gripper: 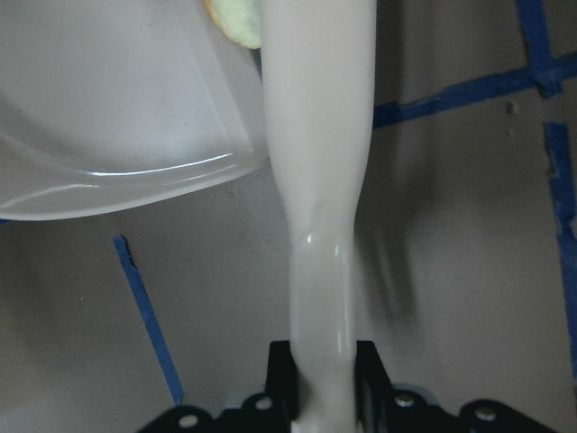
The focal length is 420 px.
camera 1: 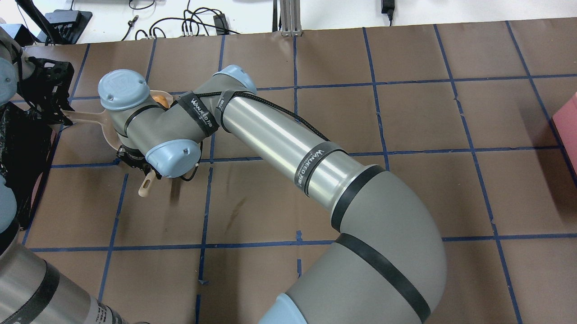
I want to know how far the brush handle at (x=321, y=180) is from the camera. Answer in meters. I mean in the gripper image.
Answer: 0.137
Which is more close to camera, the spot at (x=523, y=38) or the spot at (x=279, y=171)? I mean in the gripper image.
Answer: spot at (x=279, y=171)
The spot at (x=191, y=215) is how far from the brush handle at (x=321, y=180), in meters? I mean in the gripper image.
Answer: 0.119
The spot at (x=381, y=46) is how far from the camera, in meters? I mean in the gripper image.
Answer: 0.191
